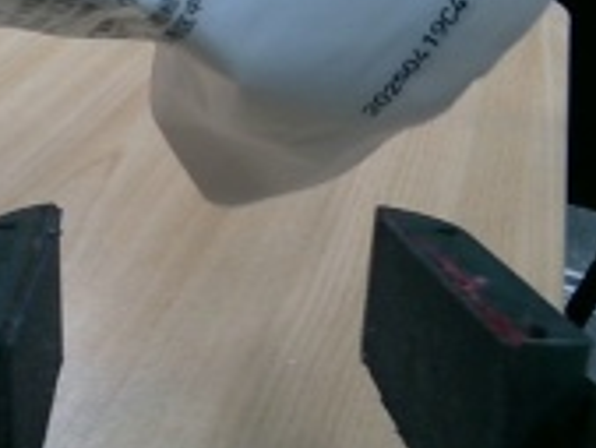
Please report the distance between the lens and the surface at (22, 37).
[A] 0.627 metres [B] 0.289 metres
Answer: [B]
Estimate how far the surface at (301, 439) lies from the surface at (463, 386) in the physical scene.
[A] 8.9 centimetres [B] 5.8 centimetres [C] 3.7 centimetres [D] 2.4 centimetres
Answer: [A]
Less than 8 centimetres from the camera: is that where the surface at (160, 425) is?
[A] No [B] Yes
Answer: [A]
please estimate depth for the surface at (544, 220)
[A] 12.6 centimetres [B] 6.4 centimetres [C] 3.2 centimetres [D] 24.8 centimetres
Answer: [D]
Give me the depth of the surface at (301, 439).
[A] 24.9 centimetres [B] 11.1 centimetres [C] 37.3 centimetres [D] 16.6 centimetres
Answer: [D]
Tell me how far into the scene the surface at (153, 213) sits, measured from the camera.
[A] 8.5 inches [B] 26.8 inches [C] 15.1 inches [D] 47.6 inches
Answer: [A]
